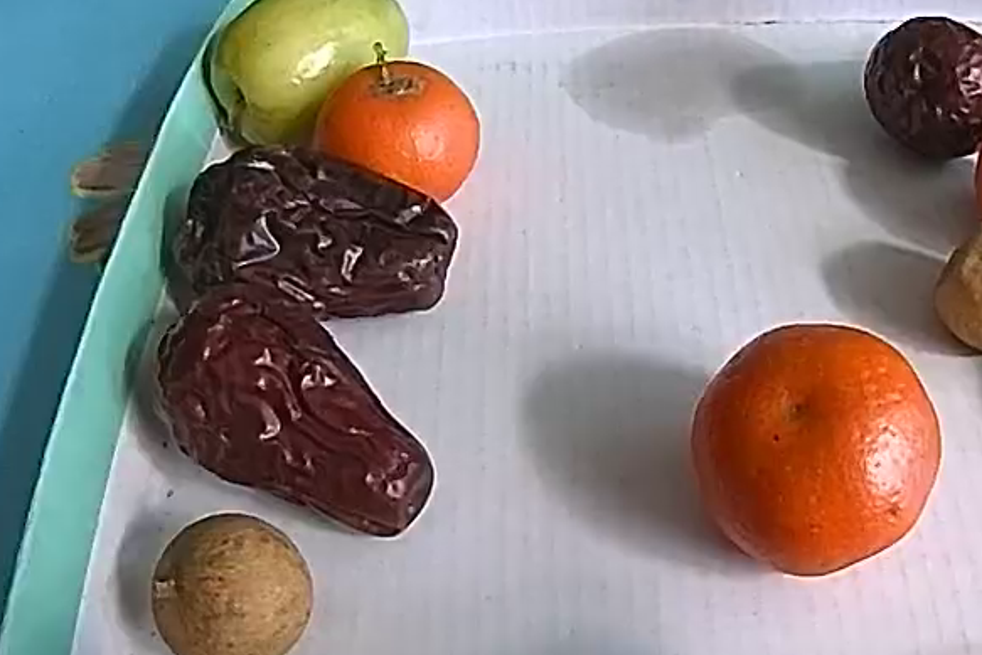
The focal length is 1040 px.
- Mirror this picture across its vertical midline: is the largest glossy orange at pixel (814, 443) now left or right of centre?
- Left.
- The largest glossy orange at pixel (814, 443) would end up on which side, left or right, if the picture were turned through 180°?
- Left.
